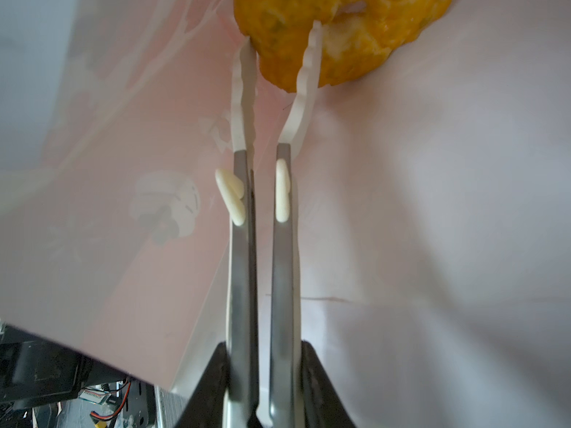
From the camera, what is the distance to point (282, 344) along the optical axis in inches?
3.15

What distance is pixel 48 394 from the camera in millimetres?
241

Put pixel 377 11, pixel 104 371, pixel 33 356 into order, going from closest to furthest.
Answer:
1. pixel 377 11
2. pixel 33 356
3. pixel 104 371

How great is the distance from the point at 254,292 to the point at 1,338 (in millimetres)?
343

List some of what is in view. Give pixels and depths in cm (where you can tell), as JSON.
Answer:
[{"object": "golden pastry", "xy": [406, 28], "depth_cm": 14.2}, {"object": "bag", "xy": [459, 221]}]

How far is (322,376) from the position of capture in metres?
0.07

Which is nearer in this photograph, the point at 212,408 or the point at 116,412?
the point at 212,408

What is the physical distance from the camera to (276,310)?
0.09m

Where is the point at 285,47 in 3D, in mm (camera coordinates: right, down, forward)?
(-1, -87, 138)

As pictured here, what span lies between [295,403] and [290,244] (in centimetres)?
4.6

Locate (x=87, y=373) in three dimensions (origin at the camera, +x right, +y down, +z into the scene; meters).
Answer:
(-0.251, 0.189, 0.286)

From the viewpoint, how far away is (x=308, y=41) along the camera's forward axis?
13.7 cm

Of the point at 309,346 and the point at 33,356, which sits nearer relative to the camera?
the point at 309,346

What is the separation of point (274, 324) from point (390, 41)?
0.16 m

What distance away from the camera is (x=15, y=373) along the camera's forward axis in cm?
23.0

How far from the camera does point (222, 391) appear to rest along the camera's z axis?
6.8 cm

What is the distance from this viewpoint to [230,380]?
0.239ft

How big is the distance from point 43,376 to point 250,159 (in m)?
0.34
